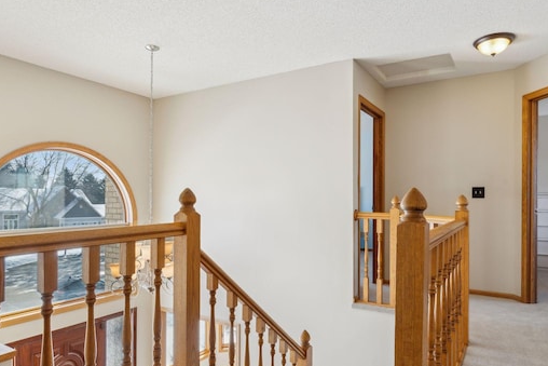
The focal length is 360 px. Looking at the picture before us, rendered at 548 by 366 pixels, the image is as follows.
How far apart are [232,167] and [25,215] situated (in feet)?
7.09

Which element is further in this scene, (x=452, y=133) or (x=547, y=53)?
(x=452, y=133)

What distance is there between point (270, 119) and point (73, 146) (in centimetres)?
216

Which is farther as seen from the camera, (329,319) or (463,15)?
(329,319)

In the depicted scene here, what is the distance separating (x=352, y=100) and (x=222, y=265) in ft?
7.57

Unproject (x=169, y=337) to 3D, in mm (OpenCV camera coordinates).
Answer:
(-1471, 2194, 5047)

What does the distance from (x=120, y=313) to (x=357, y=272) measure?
296 cm

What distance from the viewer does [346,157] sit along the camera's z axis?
3333 mm

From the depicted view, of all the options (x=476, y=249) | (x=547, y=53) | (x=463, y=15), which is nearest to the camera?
(x=463, y=15)

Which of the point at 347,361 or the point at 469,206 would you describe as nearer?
the point at 347,361

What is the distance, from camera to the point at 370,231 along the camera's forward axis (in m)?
4.83

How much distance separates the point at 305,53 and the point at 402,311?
8.63ft

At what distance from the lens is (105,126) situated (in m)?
4.35

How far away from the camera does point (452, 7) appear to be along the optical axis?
94.9 inches

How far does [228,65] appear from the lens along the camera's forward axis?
3.59 metres

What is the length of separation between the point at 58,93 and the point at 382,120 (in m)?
3.56

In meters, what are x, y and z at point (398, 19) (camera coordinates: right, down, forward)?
(0.91, -1.18, 2.61)

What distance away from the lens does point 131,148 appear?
4.66 metres

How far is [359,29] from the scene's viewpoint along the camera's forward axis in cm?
278

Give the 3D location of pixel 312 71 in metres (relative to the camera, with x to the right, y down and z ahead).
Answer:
(0.39, -1.10, 3.59)

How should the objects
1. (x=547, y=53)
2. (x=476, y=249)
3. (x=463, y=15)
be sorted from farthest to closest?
(x=476, y=249) > (x=547, y=53) > (x=463, y=15)

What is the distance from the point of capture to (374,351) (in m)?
3.03

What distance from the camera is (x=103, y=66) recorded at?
146 inches
